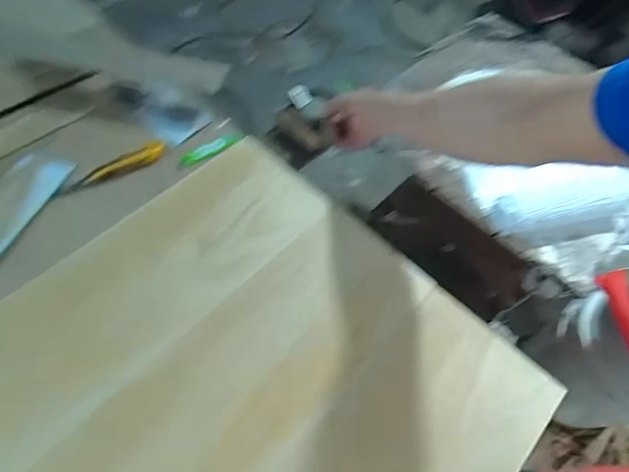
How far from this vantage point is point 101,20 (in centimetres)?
66.4

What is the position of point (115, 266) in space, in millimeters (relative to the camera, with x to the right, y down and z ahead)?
(-262, 41, 535)

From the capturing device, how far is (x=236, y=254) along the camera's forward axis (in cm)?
57.9

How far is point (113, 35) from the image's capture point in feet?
2.242

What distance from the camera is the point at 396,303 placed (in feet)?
1.831

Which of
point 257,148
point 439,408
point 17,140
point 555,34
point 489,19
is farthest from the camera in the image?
point 555,34

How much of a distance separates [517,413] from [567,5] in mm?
1578

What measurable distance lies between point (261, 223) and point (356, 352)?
0.752 ft

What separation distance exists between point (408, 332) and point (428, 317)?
3.5 cm

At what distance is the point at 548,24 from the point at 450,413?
1.644m

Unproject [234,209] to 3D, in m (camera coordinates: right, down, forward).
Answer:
(-0.120, -0.039, 0.606)

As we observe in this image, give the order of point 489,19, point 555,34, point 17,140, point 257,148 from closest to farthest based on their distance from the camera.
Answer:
point 257,148, point 17,140, point 489,19, point 555,34

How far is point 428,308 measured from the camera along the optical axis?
55.3 centimetres

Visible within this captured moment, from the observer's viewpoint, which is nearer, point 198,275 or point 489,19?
point 198,275

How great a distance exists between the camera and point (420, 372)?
53.2cm

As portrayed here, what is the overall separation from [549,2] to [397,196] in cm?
116.3

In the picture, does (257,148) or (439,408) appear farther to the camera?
(257,148)

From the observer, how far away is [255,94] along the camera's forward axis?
1674 mm

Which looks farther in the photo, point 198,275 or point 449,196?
point 449,196

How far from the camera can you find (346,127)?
690mm

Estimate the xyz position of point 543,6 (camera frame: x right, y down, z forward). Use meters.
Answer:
(0.851, -0.851, 1.505)

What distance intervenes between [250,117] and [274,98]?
0.439ft

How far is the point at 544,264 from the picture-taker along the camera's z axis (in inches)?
27.39
